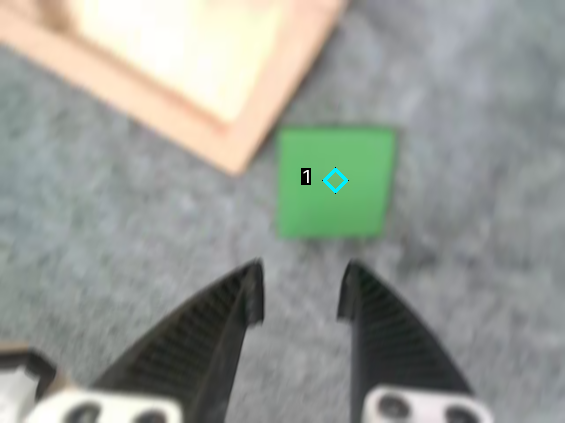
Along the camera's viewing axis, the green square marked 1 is 12.6 centimetres out.
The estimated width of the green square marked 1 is 3.7 centimetres.
